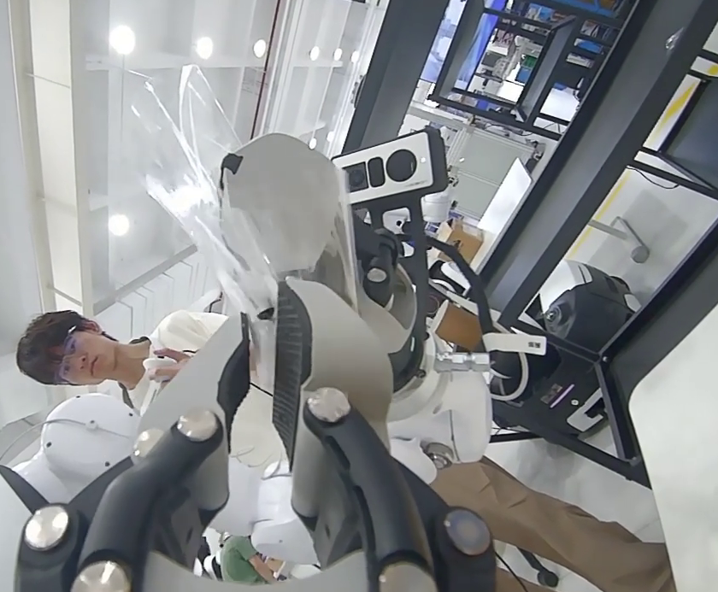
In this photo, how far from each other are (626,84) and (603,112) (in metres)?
0.073

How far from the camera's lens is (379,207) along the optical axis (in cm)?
26.8

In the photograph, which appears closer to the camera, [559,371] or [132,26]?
[559,371]

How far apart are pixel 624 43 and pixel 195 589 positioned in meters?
0.979

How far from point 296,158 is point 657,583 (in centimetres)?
106.3

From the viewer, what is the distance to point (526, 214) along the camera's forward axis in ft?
3.084

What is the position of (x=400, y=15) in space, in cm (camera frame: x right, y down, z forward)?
(5.4, -35.1, 53.1)

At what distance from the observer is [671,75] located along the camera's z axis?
1.756 ft

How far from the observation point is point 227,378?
0.104 metres

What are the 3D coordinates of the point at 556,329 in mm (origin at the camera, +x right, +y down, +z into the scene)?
(602, 117, 1413)

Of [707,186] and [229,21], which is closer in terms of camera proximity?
[707,186]

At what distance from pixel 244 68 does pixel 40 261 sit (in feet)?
12.393

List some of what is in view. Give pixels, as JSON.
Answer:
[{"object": "clear tape", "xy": [194, 184]}]

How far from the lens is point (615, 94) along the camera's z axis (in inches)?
28.49

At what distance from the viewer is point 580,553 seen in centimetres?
85.6

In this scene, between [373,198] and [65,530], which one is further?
[373,198]

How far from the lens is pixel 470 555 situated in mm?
73

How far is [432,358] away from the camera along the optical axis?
11.34 inches
